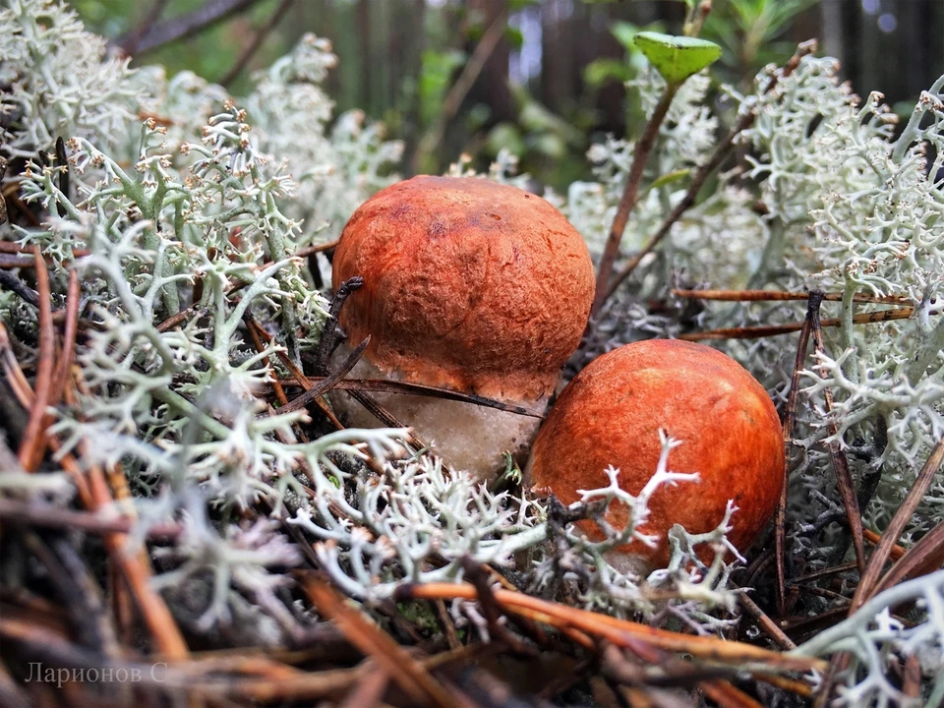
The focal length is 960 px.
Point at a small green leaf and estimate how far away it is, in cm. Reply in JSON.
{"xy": [677, 54], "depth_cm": 17.6}
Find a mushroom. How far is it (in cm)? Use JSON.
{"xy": [462, 309], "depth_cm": 14.9}
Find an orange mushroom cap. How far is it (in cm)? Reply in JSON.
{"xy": [634, 443], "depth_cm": 14.5}
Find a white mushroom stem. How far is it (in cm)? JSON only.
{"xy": [446, 423], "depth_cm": 15.7}
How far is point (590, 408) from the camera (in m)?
0.15
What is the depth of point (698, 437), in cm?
14.3
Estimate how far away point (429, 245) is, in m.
0.15
